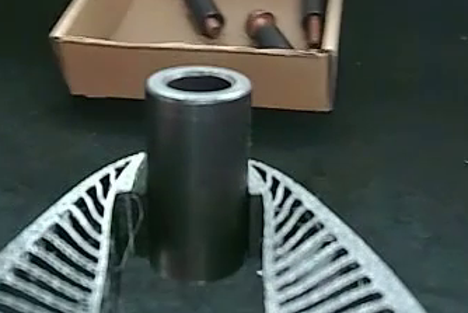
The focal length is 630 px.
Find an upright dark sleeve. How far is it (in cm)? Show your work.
Location: (199, 149)
Opposite edges: (190, 281), (201, 67)
Span in pixels = √((201 − 190)² + (281 − 67)²) = 214 px
Real span ≈ 4.2 cm
Depth = focal length × real span ÷ span in pixels = 630 × 4.2 ÷ 214 = 12.4 cm
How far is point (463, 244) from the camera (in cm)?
28.1
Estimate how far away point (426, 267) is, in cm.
27.3
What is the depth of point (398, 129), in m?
0.343
